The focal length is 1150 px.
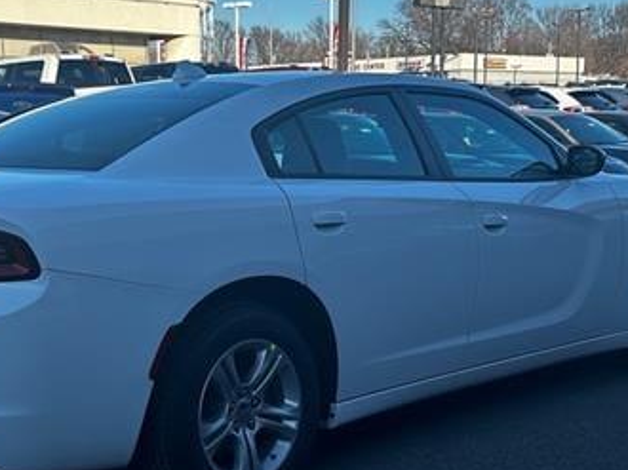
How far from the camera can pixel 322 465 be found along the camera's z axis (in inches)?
184

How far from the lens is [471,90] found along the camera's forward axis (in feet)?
17.7

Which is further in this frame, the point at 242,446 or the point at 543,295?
the point at 543,295

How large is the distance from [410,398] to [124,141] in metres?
1.56

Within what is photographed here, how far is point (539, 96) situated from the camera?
28486 millimetres

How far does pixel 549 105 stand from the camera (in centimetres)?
2804

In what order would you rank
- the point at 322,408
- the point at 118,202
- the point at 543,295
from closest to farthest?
the point at 118,202, the point at 322,408, the point at 543,295

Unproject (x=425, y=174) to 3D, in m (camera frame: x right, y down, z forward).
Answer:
(0.46, -0.25, 4.82)

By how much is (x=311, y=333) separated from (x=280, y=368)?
236 mm

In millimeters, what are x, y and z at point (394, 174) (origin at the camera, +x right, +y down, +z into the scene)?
(328, -248, 4702)

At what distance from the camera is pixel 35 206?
346 cm

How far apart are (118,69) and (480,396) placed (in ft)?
48.5

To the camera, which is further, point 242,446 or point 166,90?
point 166,90

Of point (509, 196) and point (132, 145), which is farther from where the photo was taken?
point (509, 196)

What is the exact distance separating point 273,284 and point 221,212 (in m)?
0.36

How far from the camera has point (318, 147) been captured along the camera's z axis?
4.48 metres

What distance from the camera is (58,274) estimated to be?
338 centimetres

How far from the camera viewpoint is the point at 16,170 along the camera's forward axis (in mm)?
4098

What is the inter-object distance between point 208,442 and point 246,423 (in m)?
0.18

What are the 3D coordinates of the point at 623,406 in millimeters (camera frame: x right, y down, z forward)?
(1481, 823, 5585)

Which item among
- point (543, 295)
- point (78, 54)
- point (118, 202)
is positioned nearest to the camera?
point (118, 202)

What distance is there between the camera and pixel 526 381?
606 cm

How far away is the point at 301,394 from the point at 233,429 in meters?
0.32
